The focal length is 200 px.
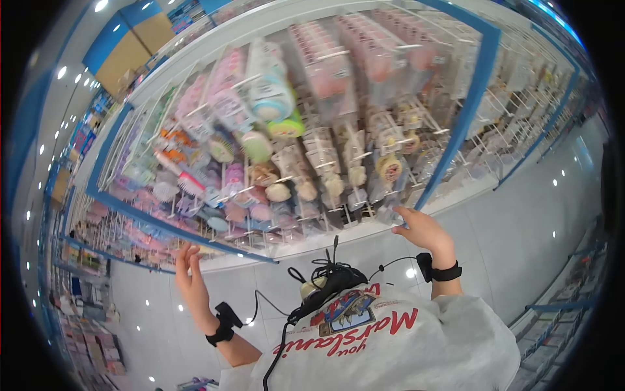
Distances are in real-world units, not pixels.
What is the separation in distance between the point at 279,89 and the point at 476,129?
0.788 meters

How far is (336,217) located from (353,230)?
254mm

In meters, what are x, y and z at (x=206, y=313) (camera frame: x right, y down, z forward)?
(-0.202, 0.235, 0.286)

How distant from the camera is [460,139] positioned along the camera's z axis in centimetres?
42.6

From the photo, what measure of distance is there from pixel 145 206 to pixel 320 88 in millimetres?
817

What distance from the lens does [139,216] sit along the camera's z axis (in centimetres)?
59.6

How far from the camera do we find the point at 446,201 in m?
1.149

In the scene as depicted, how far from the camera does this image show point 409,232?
1.188 ft

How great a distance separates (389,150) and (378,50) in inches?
11.91

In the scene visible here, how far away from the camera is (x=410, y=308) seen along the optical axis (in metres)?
0.233

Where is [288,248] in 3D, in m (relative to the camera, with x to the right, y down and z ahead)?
(-0.167, 0.413, 1.353)

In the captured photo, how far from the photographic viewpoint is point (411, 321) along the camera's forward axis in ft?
0.656

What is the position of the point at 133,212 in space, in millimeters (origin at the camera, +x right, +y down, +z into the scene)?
(-756, 100, 586)

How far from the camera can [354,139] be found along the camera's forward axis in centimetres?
51.5

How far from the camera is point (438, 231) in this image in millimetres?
324

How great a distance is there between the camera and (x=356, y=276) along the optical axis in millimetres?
479

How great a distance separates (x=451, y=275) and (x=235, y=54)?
703 mm

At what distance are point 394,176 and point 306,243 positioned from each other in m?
0.895
